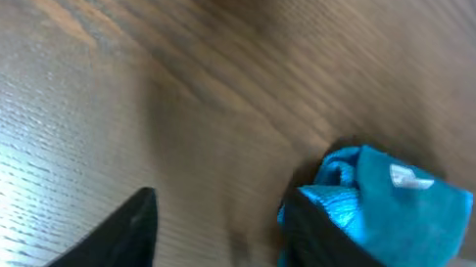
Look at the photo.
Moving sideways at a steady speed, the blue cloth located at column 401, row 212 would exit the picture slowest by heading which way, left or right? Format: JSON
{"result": "left"}
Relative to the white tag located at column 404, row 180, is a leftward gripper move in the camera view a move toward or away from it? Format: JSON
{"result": "away from"}
